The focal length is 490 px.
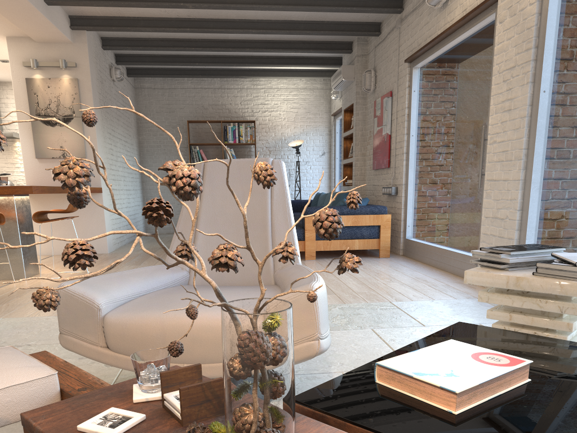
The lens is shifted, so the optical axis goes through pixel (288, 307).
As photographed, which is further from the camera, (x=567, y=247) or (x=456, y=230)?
(x=456, y=230)

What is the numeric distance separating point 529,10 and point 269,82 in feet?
23.5

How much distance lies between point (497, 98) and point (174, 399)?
391 centimetres

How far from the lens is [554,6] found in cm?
331

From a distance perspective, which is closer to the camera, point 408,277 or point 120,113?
point 408,277

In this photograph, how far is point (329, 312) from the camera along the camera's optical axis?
3.46m

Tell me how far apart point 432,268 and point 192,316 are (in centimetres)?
494

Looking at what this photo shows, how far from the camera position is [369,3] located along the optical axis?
5.82 m

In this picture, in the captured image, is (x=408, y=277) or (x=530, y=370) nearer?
(x=530, y=370)

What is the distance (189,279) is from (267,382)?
1.67 m

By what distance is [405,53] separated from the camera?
5848 millimetres

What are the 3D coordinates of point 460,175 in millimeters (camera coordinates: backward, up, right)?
(-4794, 1292, 1680)

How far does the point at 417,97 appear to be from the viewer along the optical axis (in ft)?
19.0

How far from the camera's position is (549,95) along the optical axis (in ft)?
11.3

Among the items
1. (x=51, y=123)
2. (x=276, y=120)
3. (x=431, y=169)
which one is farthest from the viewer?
(x=276, y=120)

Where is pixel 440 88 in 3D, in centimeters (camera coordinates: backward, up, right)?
(-516, 231, 160)

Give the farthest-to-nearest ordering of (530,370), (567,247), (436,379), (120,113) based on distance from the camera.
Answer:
(120,113) → (567,247) → (530,370) → (436,379)

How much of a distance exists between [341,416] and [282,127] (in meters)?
9.82

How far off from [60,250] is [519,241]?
234 inches

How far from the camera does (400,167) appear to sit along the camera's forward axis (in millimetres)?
6166

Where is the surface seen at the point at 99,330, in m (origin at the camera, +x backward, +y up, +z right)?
(-1.80, -0.08, -0.69)

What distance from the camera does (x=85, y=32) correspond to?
6381 millimetres

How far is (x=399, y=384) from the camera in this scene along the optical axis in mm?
1244
